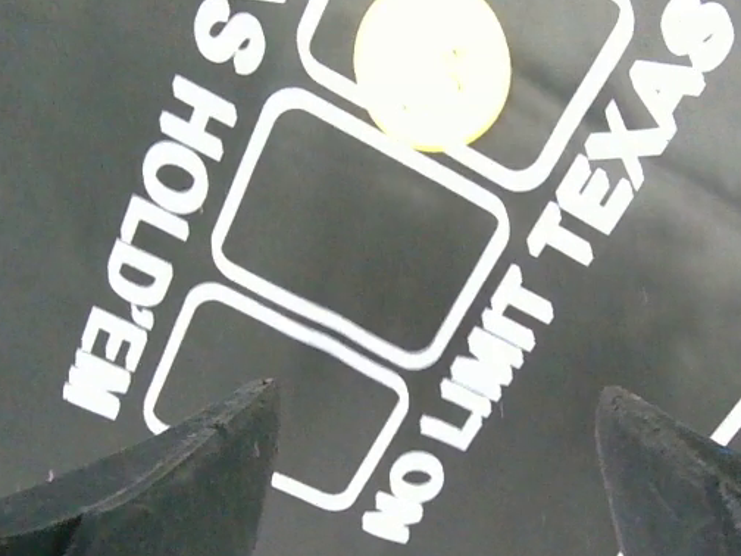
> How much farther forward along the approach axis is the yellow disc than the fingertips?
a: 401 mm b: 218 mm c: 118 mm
c
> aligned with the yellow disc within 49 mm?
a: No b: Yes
b
